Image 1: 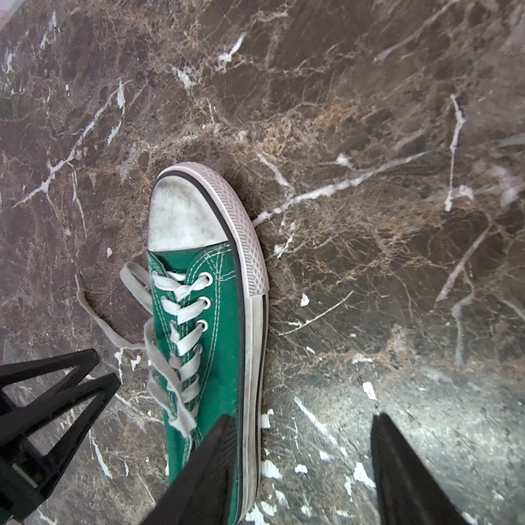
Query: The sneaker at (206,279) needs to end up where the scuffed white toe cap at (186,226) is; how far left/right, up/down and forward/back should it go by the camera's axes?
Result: 1.3 centimetres left; 3.3 centimetres up; 0.2 centimetres back
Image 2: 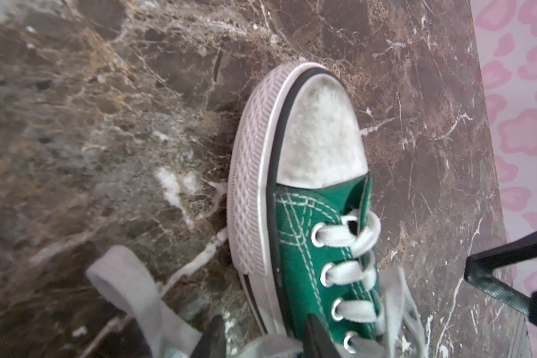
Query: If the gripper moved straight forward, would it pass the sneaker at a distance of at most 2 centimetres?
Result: no
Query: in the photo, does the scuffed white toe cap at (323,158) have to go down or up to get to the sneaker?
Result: down
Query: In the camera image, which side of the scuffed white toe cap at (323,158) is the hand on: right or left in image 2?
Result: left
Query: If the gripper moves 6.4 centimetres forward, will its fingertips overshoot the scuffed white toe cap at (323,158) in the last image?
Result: yes
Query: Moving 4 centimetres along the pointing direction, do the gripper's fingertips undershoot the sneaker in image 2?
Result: no
